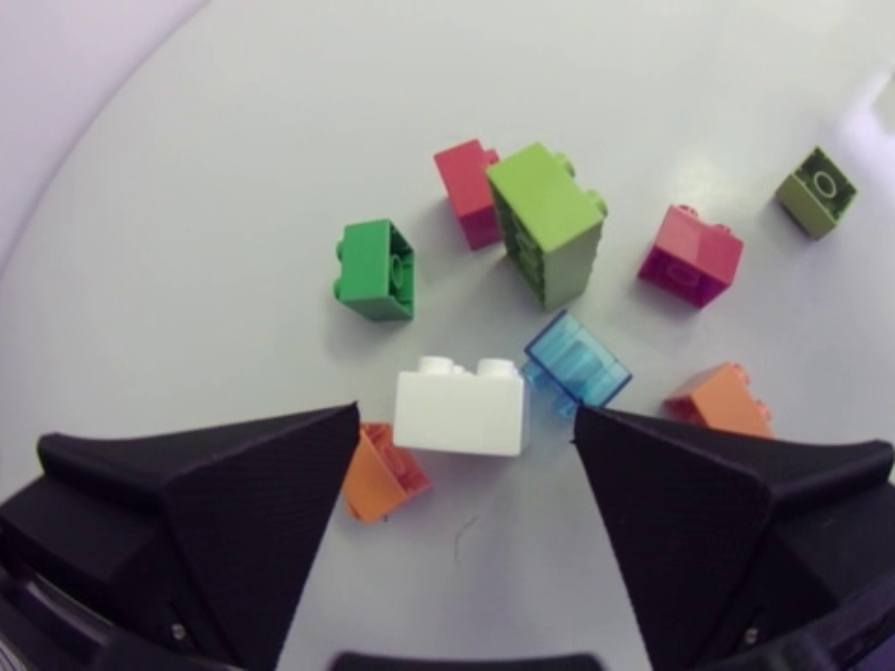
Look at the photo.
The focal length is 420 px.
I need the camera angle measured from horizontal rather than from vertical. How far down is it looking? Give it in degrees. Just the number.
73
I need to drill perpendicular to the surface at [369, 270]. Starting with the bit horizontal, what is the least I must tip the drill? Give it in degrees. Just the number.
89
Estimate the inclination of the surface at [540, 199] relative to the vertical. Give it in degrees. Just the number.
89
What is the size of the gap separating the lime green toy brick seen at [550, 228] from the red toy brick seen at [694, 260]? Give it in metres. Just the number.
0.023
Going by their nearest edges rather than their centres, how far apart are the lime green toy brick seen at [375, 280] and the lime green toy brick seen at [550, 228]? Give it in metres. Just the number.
0.040
